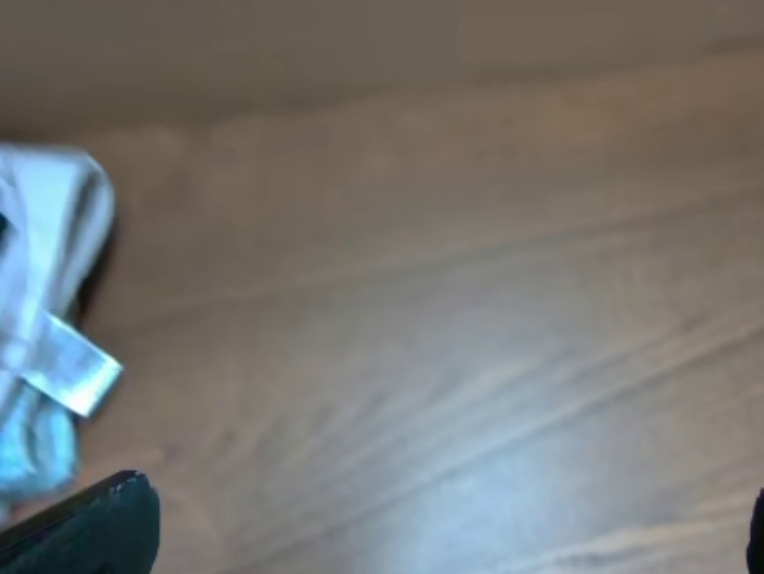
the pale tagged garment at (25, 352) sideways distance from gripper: Left by 9.1 in
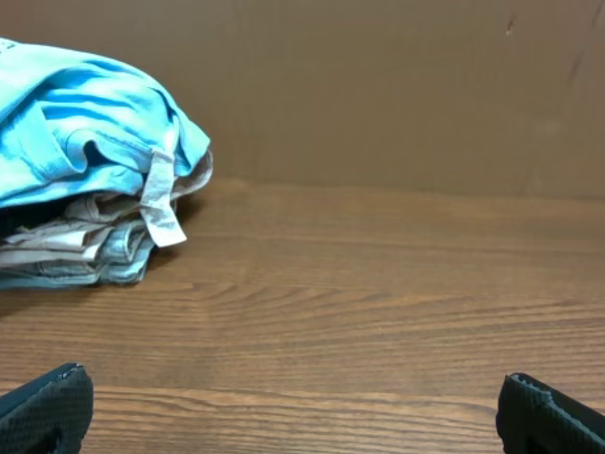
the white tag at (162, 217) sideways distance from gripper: Left by 5.3 in
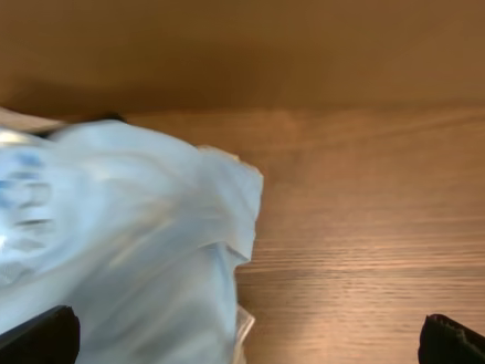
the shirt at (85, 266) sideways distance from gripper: Left by 3.1 in
